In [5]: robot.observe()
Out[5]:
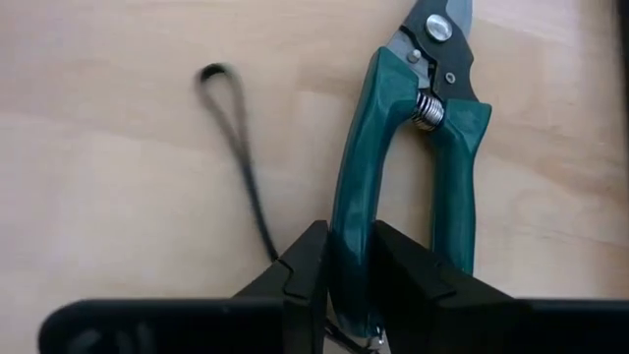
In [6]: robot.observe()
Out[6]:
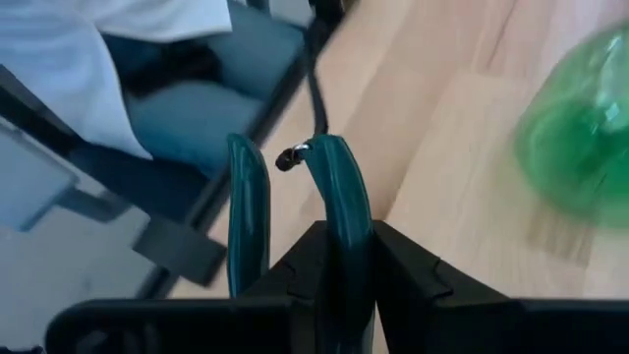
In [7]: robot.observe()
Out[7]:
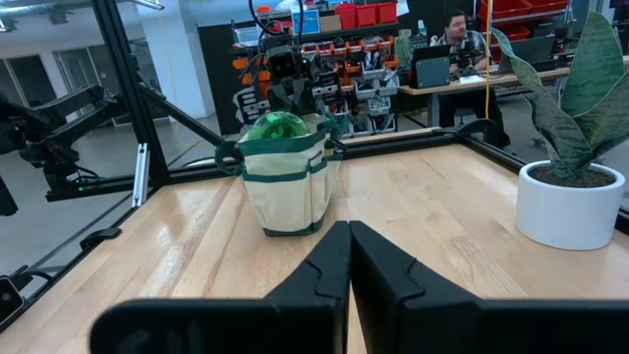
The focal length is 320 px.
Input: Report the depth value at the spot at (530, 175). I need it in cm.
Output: 39.1 cm
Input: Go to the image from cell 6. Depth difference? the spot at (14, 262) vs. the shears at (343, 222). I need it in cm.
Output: 83.4 cm
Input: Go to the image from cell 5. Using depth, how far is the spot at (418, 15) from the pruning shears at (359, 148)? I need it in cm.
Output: 6.1 cm
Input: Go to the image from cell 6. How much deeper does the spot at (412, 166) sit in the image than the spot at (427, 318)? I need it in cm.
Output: 12.7 cm
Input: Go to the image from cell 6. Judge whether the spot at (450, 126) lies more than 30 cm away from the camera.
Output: no
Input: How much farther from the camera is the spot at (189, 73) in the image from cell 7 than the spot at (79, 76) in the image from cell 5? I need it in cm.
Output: 478.9 cm
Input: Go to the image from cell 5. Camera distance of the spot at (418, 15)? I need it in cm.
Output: 11.9 cm
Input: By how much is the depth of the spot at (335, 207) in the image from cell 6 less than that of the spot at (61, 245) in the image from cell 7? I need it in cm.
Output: 223.5 cm
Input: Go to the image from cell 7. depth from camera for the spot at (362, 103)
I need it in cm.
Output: 234.6 cm
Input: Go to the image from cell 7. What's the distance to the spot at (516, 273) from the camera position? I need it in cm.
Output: 33.4 cm
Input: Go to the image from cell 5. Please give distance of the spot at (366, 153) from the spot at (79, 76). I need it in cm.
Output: 10.7 cm
